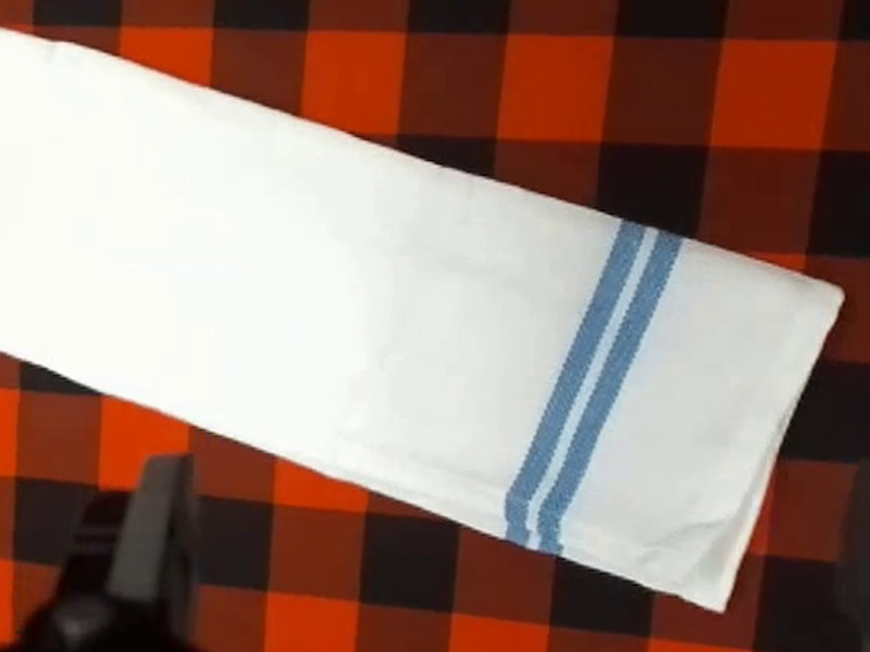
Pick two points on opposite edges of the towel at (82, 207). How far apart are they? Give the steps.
True size ≈ 13.8 cm
Edge pixels: (31, 361), (130, 64)
Size in pixels = √((130 − 31)² + (361 − 64)²) = 313 px
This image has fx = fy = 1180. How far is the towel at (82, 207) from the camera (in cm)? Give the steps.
Depth = focal length × true size / size in pixels = 1180 × 13.8 / 313 = 52.0 cm
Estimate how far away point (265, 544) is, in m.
0.526
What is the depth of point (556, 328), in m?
0.482
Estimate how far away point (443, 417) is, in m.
0.497
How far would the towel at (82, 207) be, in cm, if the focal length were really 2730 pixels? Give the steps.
Depth = focal length × true size / size in pixels = 2730 × 13.8 / 313 = 120.4 cm
